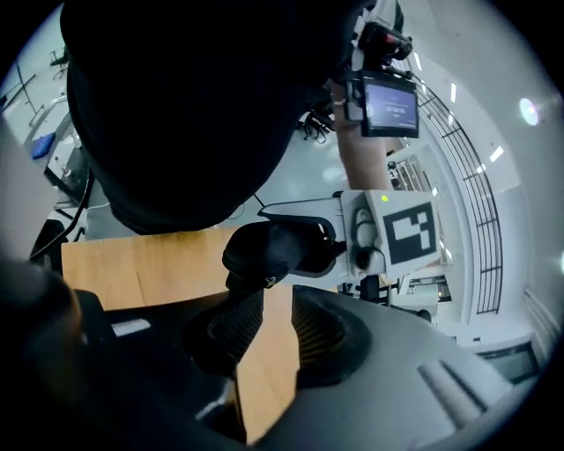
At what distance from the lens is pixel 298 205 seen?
13.9cm

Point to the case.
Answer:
(273,252)

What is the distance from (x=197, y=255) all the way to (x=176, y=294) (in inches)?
4.74

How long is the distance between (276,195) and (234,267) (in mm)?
1756

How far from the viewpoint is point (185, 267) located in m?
0.305

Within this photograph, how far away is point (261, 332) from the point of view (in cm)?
36.0

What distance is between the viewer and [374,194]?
0.102m

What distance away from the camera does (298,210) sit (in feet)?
0.456

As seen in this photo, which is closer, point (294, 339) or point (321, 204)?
point (321, 204)

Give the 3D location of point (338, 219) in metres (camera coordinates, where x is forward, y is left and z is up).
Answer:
(0.130, -0.061, 0.001)

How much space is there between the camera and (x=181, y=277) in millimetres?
291

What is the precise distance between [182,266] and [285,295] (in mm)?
360

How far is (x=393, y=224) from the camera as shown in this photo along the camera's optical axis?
0.095 m

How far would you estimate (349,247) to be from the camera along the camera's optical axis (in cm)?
12.4

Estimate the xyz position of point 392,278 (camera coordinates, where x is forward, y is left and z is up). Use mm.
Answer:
(95, -103, -53)

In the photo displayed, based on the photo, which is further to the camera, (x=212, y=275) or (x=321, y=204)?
(x=212, y=275)

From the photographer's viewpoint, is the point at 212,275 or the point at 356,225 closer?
the point at 356,225

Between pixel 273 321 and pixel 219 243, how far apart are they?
12.77 inches
